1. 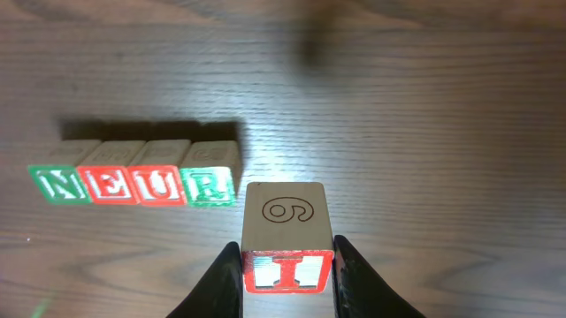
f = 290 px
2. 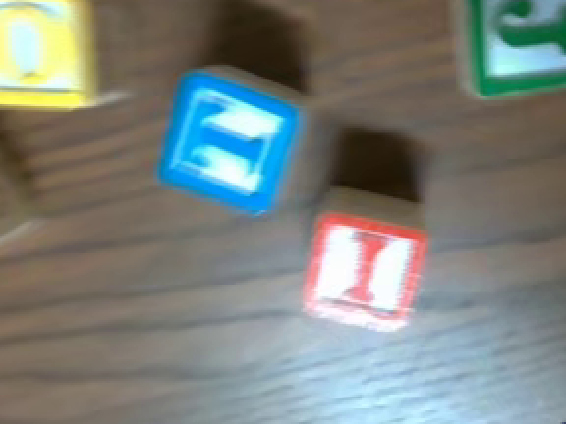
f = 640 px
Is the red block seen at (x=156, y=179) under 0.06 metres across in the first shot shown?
yep

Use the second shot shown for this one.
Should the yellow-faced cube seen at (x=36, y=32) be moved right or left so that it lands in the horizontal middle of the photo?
right

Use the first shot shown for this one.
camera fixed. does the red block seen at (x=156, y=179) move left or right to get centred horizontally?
right

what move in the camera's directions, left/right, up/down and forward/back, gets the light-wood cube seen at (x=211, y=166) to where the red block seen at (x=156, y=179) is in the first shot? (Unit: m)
left by 0.03 metres / down by 0.01 metres / forward by 0.00 metres

